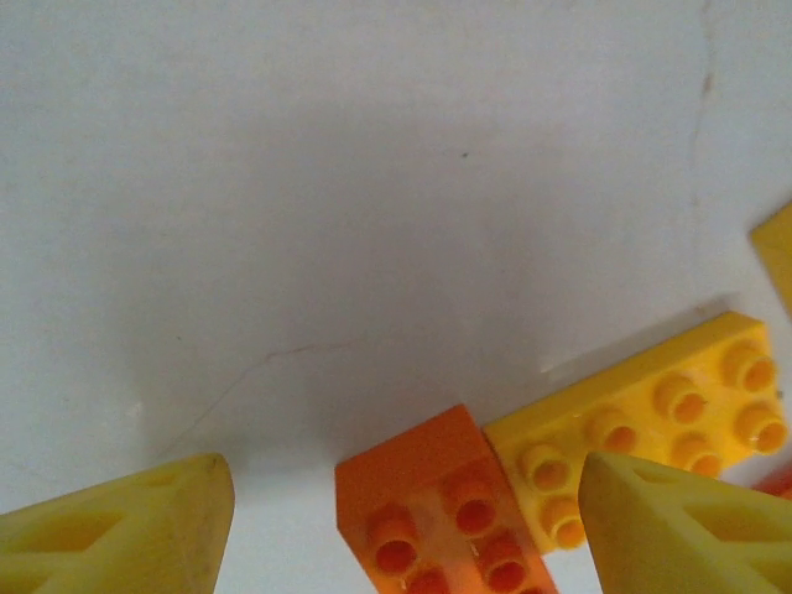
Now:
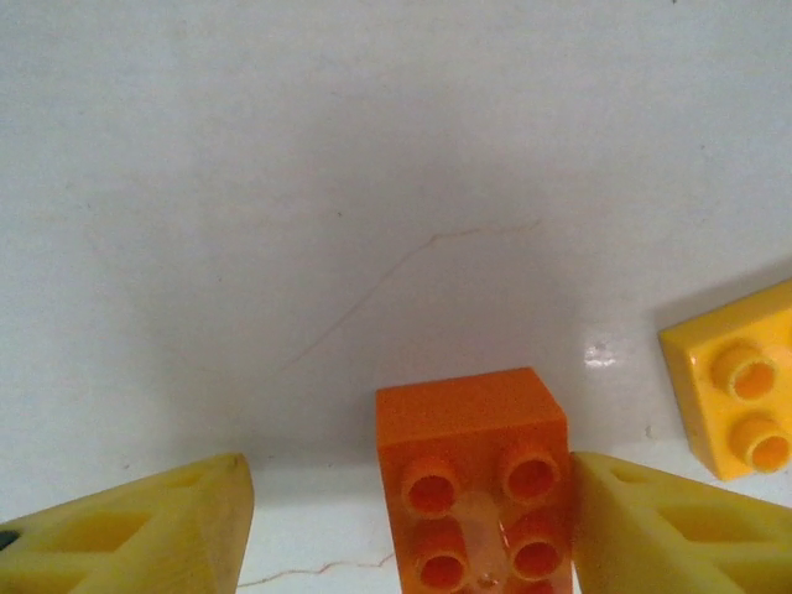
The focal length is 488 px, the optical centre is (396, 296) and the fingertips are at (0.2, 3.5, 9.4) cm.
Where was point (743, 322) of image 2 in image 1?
[535, 424]
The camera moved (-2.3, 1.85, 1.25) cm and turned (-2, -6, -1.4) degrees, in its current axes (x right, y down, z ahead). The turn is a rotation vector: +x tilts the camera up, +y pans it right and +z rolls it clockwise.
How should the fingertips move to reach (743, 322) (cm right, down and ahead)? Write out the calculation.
Same point in image 1: (535, 424)
Lens distortion: small
Corrected for the turn = (535, 424) rotated by (2, 6, 1.4) degrees = (588, 414)
Parallax in x = 588 - 743 = -155 px
Pixels from centre = 588 - 396 = 192 px
Depth = (focal length * move right - pixels from centre * move ahead) / parallax = (488 * (-2.3) - 192 * 1.25) / (-155) = (-1122.4 - 240) / (-155) = -1362.4 / (-155) = 8.8 cm
Right of the camera = (x - centre x) * depth / focal length = (743 - 396) * 8.8 / 488 = 6.3 cm
Down from the camera = (y - centre y) * depth / focal length = (322 - 296) * 8.8 / 488 = 0.5 cm
From the fingertips = (right, down, depth) - fingertips = (6.3, 0.5, 8.8) - (0.2, 3.5, 9.4) = (6.1, -3.0, -0.6) cm
Is that point where the fingertips would close? no
